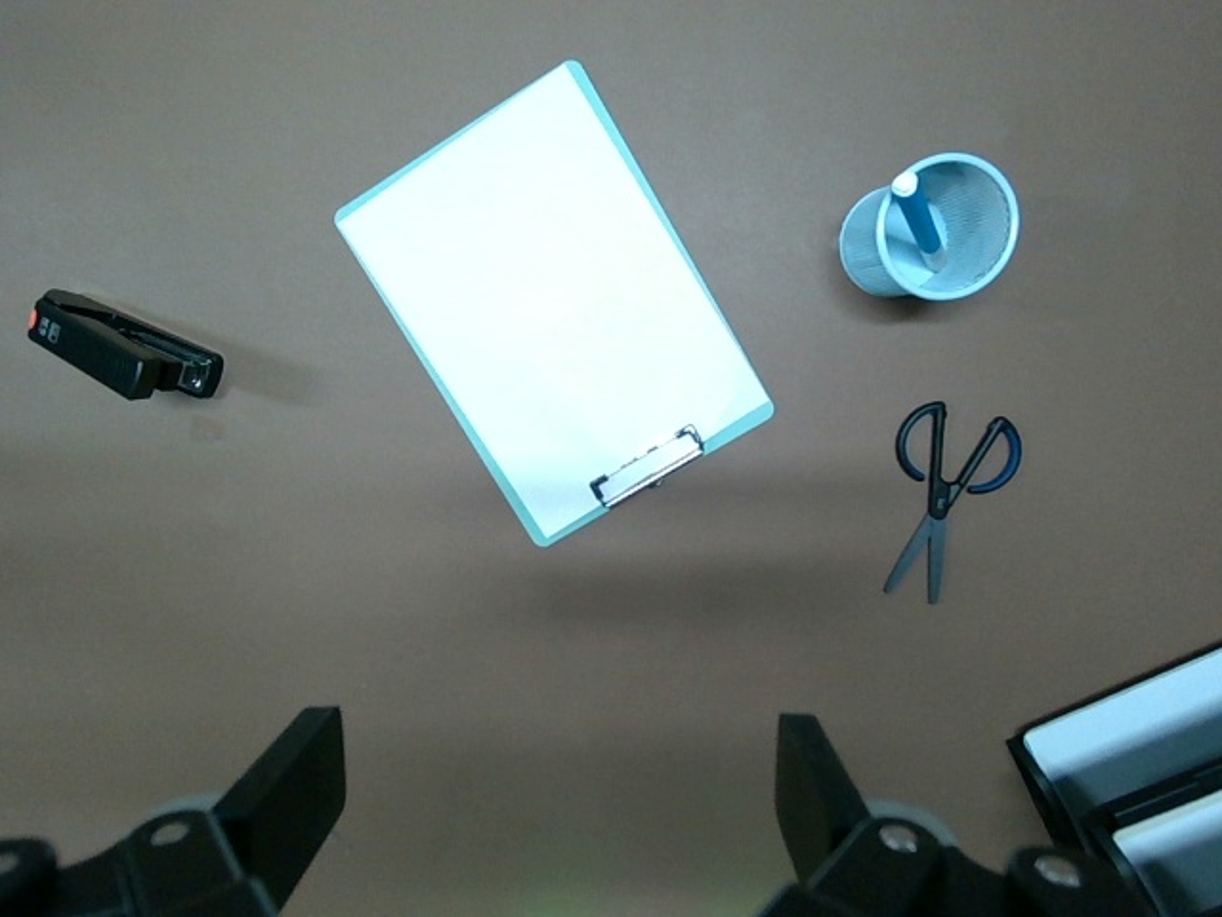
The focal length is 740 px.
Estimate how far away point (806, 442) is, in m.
0.587
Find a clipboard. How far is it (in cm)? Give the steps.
Position in the image: (527, 262)
Endpoints: (453, 137), (665, 477)
Apparent size = √((665 − 453)² + (477 − 137)²) = 401 px
Actual size ≈ 30.7 cm
Distance from the camera = focal length × actual size / apparent size = 740 × 30.7 / 401 = 56.7 cm
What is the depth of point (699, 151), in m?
0.554
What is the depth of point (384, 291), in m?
0.579
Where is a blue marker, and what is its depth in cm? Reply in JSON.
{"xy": [905, 190], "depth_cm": 44.5}
